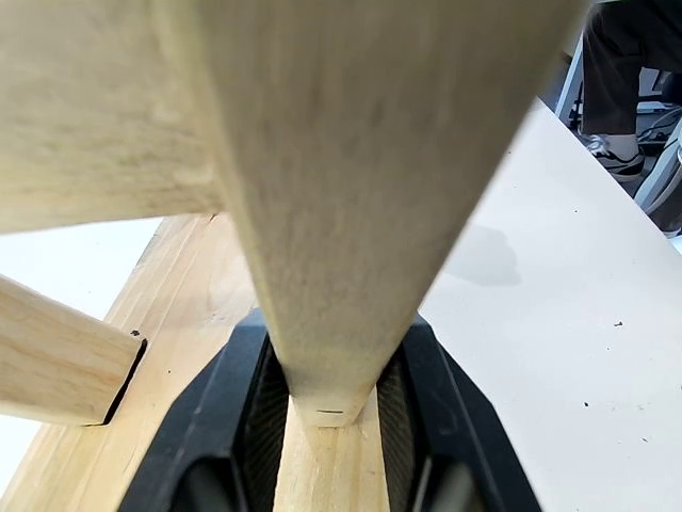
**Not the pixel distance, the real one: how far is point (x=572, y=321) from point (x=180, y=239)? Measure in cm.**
23.5 centimetres

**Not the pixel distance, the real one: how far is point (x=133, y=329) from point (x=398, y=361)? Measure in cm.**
16.5 centimetres

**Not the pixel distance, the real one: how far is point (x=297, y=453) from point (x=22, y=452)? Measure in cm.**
12.8 centimetres

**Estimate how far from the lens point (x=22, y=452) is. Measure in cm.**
13.9 centimetres

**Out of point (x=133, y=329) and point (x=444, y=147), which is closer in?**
Point (x=444, y=147)

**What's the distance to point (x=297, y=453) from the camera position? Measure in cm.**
11.4 centimetres

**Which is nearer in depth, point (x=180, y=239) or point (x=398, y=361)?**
Point (x=398, y=361)

